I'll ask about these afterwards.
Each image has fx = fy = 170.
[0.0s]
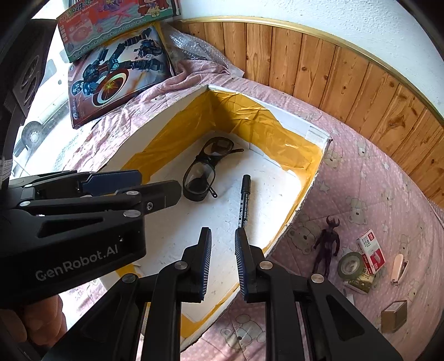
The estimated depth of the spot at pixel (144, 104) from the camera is 44.3 cm.
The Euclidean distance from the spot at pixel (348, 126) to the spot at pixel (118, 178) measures 52.4 cm.
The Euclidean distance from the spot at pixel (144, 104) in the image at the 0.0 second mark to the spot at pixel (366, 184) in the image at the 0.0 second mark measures 63.5 cm.
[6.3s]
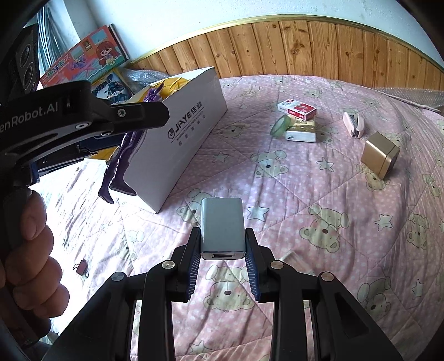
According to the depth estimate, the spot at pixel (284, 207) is 20.5 cm from the camera.
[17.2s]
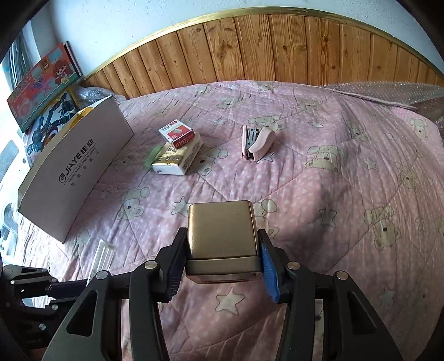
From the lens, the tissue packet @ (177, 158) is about 22.7 cm away.
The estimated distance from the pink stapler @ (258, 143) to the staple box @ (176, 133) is 12.1 cm.
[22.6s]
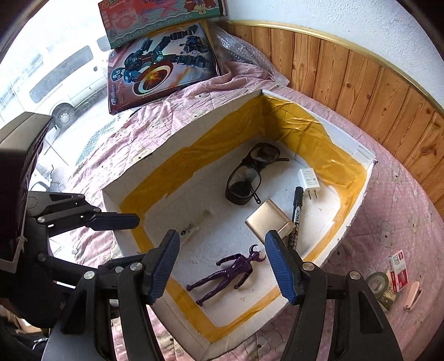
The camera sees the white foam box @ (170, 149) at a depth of 22.7 cm.
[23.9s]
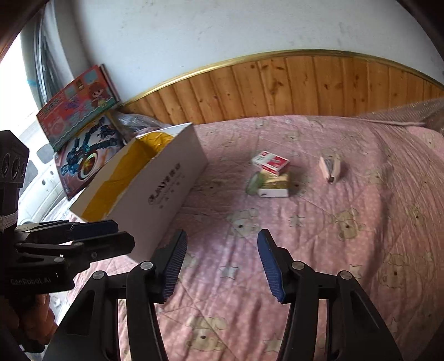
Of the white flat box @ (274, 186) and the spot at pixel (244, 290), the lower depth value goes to the spot at pixel (244, 290).
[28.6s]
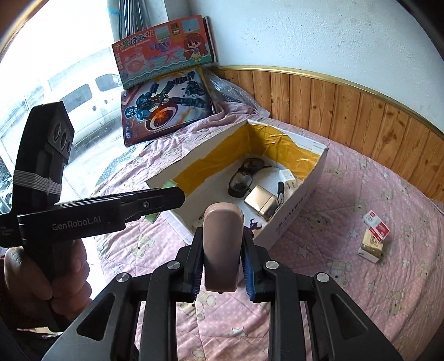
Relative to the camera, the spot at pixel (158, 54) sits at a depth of 59.3 cm.
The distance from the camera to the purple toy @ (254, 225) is 32.2 cm.
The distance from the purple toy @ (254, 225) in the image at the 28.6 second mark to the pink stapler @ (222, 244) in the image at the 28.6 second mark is 23.9 cm.
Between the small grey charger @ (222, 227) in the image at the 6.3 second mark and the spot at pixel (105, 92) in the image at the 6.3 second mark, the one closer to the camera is the small grey charger @ (222, 227) in the image at the 6.3 second mark.
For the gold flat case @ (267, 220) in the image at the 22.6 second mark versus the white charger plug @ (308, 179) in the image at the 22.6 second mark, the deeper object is the white charger plug.
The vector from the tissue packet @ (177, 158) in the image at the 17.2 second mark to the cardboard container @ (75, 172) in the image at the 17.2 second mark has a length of 21.6 cm.
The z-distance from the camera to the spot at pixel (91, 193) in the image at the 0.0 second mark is 10.6 cm.
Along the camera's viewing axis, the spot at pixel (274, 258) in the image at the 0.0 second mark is 23.2 cm out.
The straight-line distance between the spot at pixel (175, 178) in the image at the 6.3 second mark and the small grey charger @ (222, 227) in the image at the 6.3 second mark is 19.1 cm.
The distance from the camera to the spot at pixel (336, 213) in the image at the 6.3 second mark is 17.7 cm.
